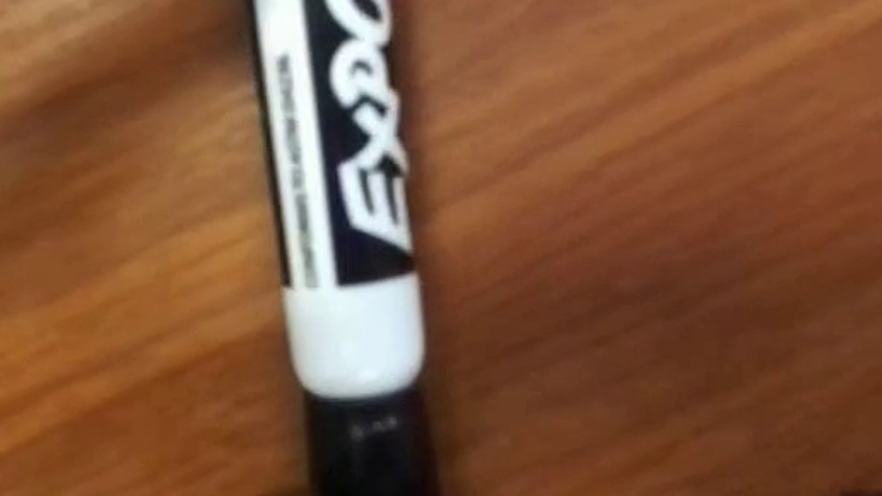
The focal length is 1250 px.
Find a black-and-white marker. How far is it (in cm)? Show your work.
Pixel: (346, 173)
Edges: (272, 201), (408, 186)
Size in pixels = sqrt((408 - 272)**2 + (201 - 186)**2) = 137 px
Physical size ~ 1.6 cm
Depth = focal length * physical size / size in pixels = 1250 * 1.6 / 137 = 14.6 cm
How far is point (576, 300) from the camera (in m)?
0.166
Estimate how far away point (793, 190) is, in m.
0.160
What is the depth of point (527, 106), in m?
0.161
